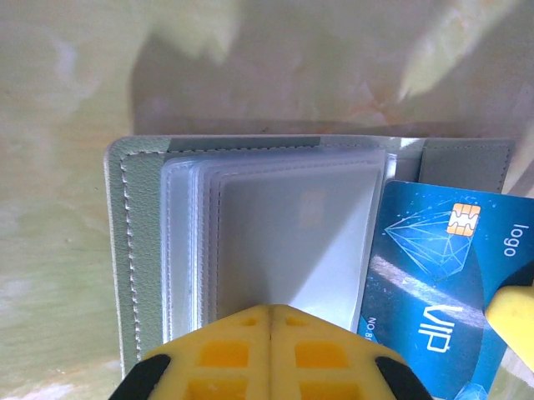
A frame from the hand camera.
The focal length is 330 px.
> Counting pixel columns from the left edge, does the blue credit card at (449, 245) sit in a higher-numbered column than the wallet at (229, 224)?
yes
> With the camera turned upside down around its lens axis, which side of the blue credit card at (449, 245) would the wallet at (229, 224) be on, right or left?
right
